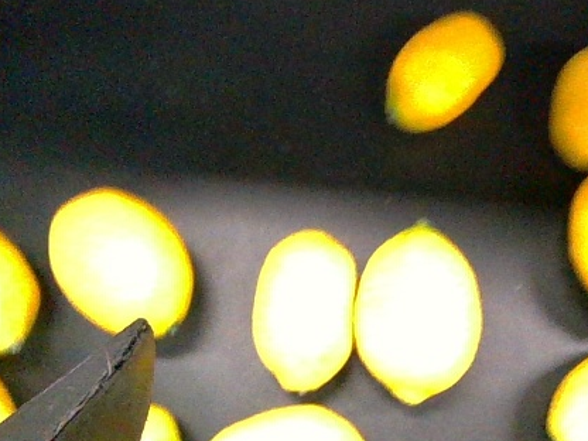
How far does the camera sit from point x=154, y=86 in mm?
398

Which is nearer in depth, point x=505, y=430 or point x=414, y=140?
point x=505, y=430

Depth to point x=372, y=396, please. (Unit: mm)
286

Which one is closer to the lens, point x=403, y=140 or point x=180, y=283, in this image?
point x=180, y=283

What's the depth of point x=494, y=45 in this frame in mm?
328

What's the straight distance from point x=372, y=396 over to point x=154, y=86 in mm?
254

